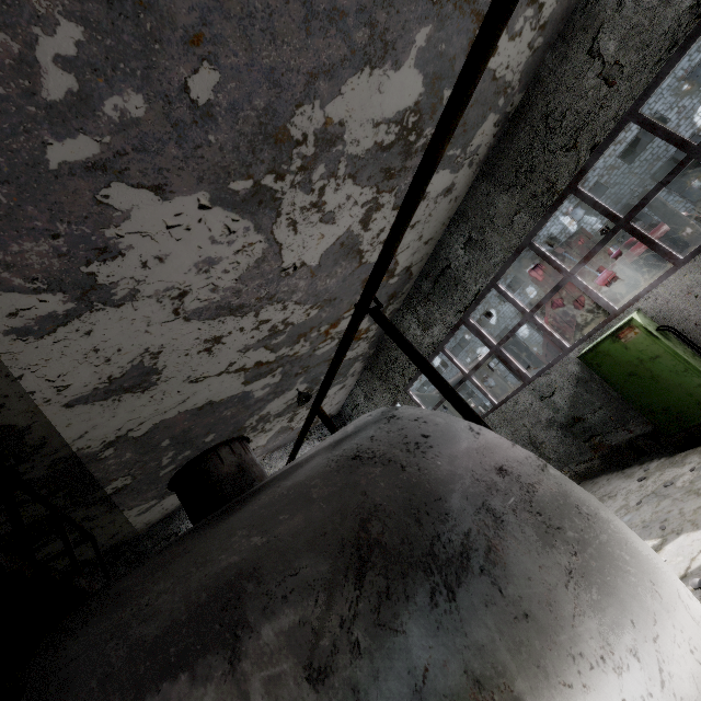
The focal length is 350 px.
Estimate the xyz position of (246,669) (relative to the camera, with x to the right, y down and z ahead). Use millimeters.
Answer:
(-402, 1239, 1360)

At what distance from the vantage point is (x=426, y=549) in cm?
174

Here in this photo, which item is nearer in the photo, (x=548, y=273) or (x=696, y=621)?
(x=696, y=621)

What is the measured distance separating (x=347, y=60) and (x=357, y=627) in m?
5.28

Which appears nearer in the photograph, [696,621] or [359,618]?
[359,618]

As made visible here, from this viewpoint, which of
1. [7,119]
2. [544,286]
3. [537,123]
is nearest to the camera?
[7,119]

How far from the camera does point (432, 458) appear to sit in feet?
7.42

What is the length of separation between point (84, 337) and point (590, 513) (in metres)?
5.70

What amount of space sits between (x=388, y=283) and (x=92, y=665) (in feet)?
29.2

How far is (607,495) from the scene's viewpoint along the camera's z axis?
24.2 feet

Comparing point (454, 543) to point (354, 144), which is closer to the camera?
point (454, 543)

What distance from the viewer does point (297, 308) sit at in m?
7.53

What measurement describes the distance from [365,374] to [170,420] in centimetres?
809

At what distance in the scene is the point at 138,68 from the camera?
118 inches

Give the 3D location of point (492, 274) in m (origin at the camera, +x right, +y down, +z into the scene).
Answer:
(3.54, -1.90, 8.75)

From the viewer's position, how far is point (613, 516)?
6.52 feet

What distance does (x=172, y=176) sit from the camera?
3.84 metres

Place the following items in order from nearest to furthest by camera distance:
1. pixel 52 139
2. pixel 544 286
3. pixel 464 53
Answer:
pixel 52 139
pixel 464 53
pixel 544 286

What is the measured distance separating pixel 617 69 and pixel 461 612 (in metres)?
8.25

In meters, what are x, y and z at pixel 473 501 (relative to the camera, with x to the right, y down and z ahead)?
(0.69, 0.84, 1.97)

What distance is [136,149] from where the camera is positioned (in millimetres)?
3430

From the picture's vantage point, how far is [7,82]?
8.49 ft

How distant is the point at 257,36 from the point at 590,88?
19.8 ft
